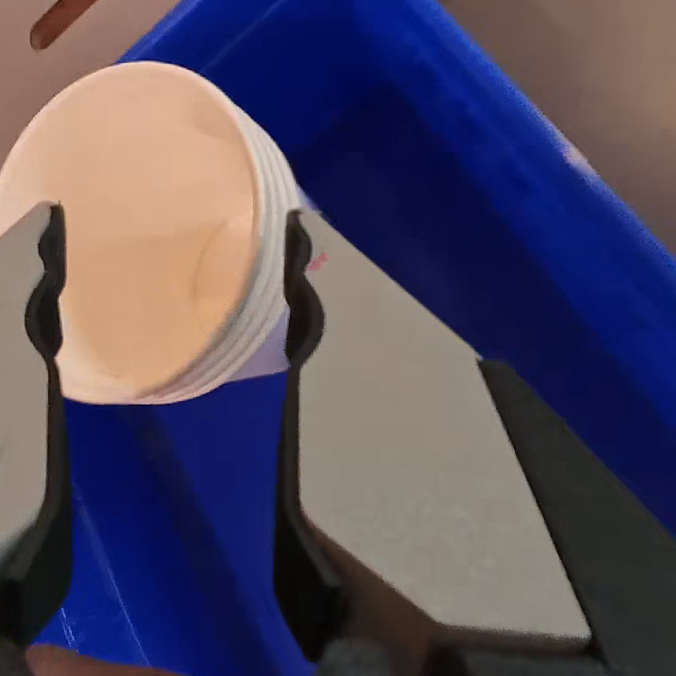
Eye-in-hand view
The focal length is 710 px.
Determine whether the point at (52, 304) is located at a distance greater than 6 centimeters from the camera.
yes
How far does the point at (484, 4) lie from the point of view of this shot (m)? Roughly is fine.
Around 0.29 meters.
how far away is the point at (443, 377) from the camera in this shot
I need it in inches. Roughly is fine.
Somewhere near 4 inches.
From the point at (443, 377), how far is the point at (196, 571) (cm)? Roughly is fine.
Just about 24 centimeters.
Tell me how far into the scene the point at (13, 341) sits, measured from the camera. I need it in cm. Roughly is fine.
The camera is 9 centimeters from the point at (13, 341).
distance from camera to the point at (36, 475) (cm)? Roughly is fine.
7 centimeters.
